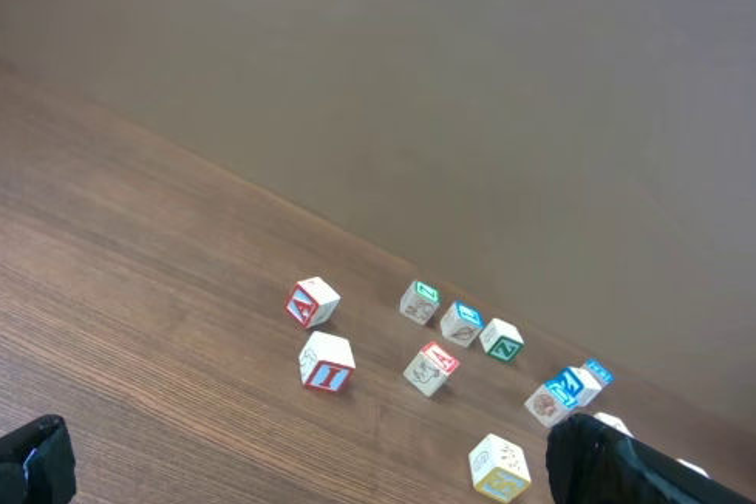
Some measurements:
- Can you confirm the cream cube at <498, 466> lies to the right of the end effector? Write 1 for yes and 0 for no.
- 1
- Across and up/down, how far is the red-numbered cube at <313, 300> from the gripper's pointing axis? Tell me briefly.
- Go 0.6 centimetres to the left and 13.6 centimetres down.
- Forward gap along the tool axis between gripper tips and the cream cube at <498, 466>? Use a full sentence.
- The fingertips would come level with the cream cube at <498, 466> after a forward move of 17.8 centimetres.
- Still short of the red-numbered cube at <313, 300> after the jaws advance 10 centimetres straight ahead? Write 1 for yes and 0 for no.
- 1
